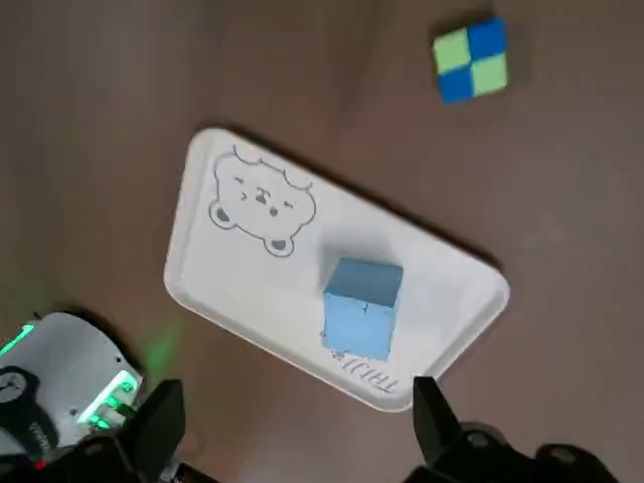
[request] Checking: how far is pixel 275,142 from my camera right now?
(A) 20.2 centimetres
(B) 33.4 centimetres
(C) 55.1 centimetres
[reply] (B) 33.4 centimetres
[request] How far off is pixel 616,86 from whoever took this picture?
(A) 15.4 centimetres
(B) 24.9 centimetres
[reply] (B) 24.9 centimetres
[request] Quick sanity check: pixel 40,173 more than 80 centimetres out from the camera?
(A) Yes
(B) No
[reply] (B) No
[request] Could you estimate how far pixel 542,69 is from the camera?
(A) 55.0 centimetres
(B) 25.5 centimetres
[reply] (B) 25.5 centimetres
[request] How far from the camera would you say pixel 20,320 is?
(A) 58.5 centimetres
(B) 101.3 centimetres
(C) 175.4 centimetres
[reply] (A) 58.5 centimetres
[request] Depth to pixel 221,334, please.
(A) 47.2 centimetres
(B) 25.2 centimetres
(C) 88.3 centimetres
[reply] (A) 47.2 centimetres
